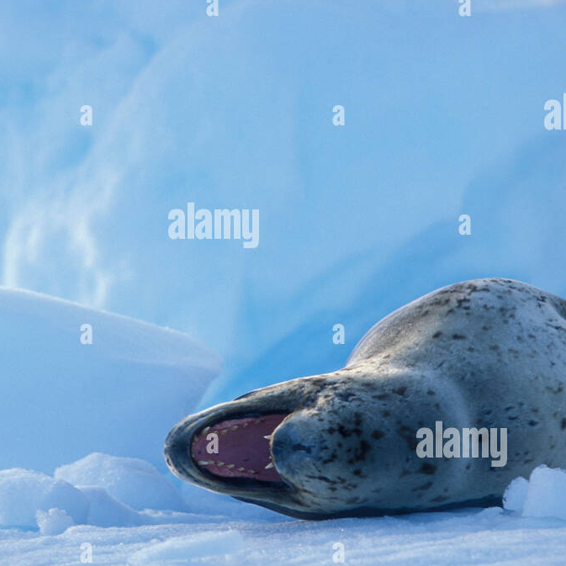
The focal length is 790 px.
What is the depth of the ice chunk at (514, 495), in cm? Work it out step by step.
Opposite edges: (520, 477), (510, 512)
Actual span ≈ 11.7 cm
Span in the image = sqrt((520 - 510)^2 + (512 - 477)^2) = 36 px
Depth = focal length * actual span / span in the image = 790 * 11.7 / 36 = 256.8 cm
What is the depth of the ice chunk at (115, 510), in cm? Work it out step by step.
Opposite edges: (85, 521), (144, 521)
Actual span ≈ 22.4 cm
Span in the image = 144 - 85 = 59 px
Depth = focal length * actual span / span in the image = 790 * 22.4 / 59 = 299.9 cm
